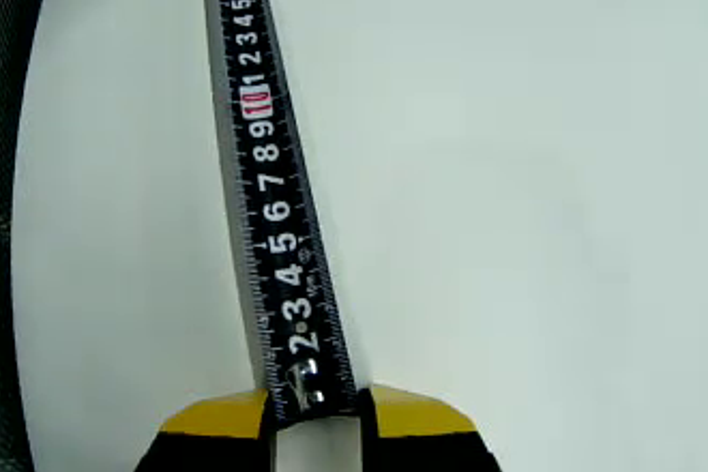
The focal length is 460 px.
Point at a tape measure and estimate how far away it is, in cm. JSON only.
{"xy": [275, 230], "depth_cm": 13.8}
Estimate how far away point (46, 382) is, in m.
0.128
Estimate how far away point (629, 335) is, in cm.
12.7
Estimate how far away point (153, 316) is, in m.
0.138
